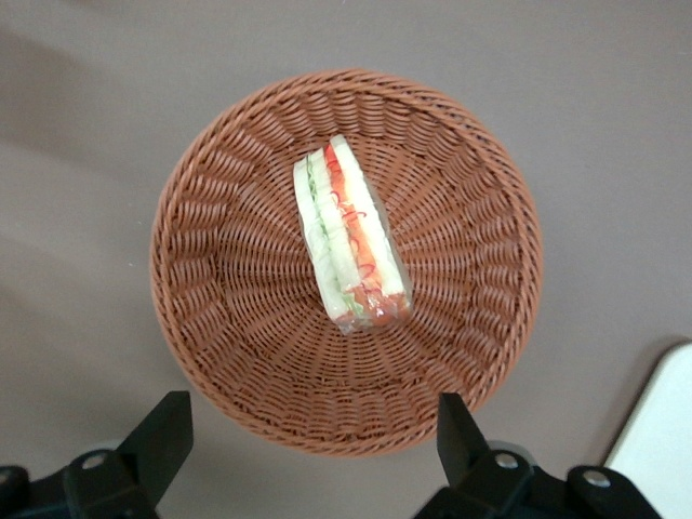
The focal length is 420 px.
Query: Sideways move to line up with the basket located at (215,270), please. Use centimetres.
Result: 10.0 left
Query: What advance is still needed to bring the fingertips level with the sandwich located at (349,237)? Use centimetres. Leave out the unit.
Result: 9.9
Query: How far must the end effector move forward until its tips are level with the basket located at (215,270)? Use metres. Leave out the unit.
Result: 0.199
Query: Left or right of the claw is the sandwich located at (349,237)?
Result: right
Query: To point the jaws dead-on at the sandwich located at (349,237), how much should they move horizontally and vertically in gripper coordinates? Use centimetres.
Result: 1.3 right, 5.3 up
